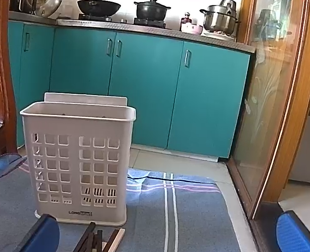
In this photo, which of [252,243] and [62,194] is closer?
[62,194]

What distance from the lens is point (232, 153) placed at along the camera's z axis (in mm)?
1648

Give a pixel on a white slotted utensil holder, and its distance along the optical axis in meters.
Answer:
[78, 163], 0.303 meters

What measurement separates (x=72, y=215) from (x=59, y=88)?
4.753 feet

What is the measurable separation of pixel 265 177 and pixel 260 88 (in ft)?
1.66

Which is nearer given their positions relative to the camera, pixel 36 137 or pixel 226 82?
pixel 36 137

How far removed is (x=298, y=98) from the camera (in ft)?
3.55

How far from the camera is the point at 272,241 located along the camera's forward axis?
3.038ft

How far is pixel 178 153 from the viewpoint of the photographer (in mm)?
1685

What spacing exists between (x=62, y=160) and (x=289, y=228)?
10.61 inches

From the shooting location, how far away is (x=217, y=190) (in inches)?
17.31

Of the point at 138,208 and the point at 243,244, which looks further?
the point at 243,244

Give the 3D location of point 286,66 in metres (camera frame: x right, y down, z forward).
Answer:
(0.553, -0.260, 0.983)

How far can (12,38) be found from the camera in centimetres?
110.2

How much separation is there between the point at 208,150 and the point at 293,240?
5.271 ft

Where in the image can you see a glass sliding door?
[279,57]

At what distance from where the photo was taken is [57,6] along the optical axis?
60.82 inches

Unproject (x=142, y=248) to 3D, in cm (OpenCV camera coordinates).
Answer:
(-1.7, 15.0, 29.5)

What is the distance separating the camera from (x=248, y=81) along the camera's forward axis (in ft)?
5.12
